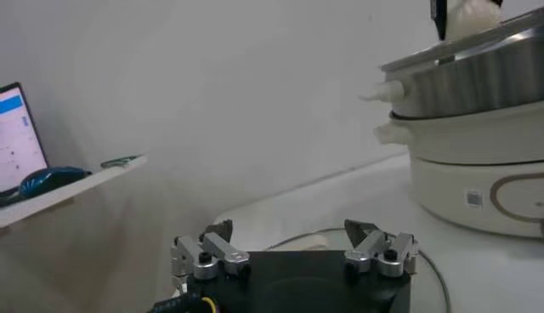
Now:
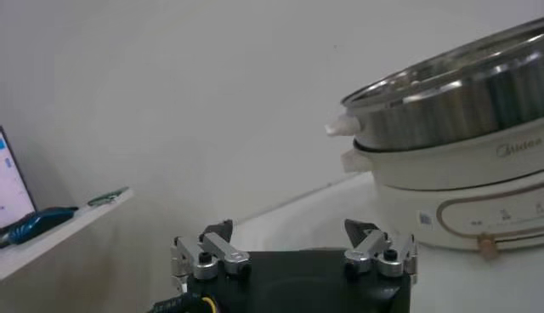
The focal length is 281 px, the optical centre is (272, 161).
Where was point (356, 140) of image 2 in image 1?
[394, 112]
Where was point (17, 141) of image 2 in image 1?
[34, 101]
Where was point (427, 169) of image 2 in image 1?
[484, 139]
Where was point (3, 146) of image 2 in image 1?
[21, 104]
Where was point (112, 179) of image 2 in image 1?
[127, 147]
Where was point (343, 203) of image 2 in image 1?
[368, 186]
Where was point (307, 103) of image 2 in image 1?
[335, 78]
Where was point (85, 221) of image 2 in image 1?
[97, 180]
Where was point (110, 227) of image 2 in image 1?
[122, 195]
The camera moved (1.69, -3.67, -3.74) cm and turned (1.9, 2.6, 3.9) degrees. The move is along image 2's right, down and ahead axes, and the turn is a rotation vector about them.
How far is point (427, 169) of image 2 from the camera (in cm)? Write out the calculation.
Same point in image 1: (484, 139)
Lens distortion: small
With the camera's turn undone = (484, 139) rotated by (-1.9, -2.6, -3.9) degrees = (463, 135)
Parallax in x = 463 − 427 = 36 px
Pixels from centre = 463 − 272 = 191 px
Depth = (focal length × move right − pixels from centre × move ahead) ÷ parallax = (281 × 1.69 − 191 × (-3.74)) ÷ 36 = (474.89 − (-714.34)) ÷ 36 = 1189.23 ÷ 36 = 33.0 cm
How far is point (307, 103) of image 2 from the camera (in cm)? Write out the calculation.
Same point in image 1: (335, 78)
Lens distortion: small
With the camera's turn undone = (335, 78) rotated by (-1.9, -2.6, -3.9) degrees = (316, 85)
Parallax in y = 85 − 103 = -18 px
Pixels from centre = 85 − 161 = -76 px
Depth = (focal length × move down − pixels from centre × move ahead) ÷ parallax = (281 × (-3.67) − (-76) × (-3.74)) ÷ (-18) = (-1031.27 − 284.24) ÷ (-18) = -1315.51 ÷ (-18) = 73.1 cm
